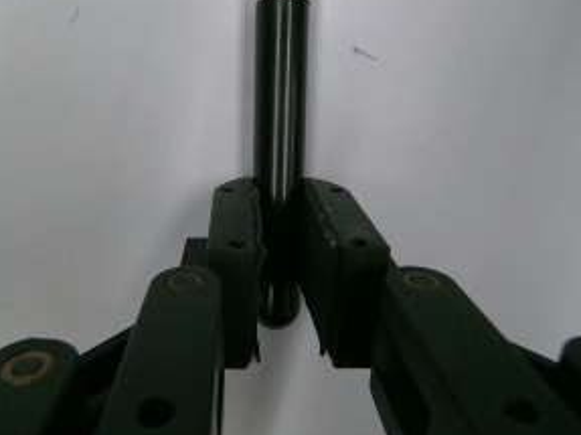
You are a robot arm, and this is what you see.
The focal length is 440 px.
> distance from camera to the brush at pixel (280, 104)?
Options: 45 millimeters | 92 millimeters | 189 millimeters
92 millimeters
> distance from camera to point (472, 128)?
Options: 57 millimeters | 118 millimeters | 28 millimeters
118 millimeters
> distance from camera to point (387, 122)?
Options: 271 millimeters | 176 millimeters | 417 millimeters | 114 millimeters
114 millimeters
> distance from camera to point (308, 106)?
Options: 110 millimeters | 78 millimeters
110 millimeters
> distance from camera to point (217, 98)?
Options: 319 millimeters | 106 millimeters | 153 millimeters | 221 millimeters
106 millimeters
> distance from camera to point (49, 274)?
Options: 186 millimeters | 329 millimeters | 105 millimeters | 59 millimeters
105 millimeters
